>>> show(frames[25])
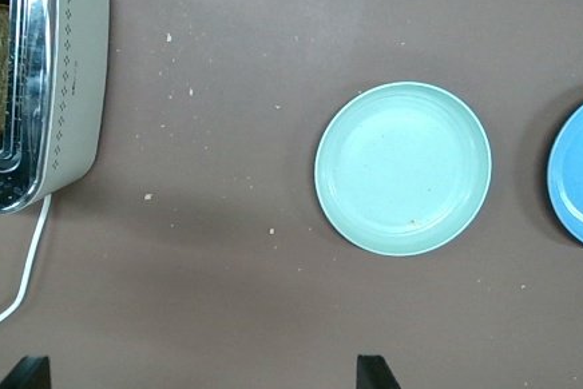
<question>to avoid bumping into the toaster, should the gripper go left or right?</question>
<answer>Right.</answer>
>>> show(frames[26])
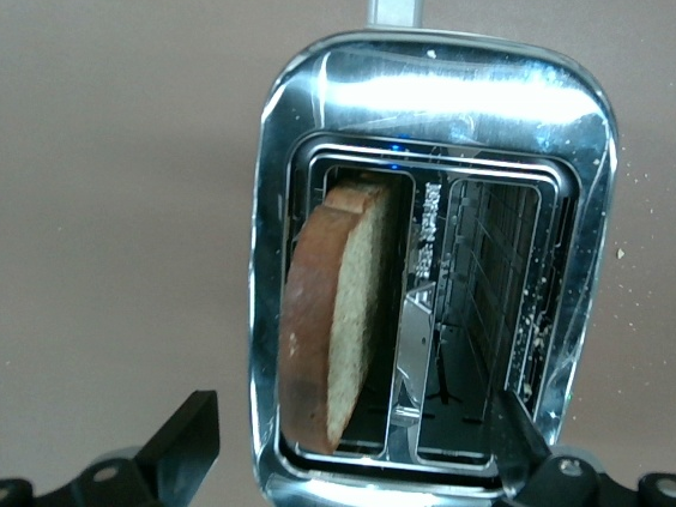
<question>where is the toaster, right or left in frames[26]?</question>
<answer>Right.</answer>
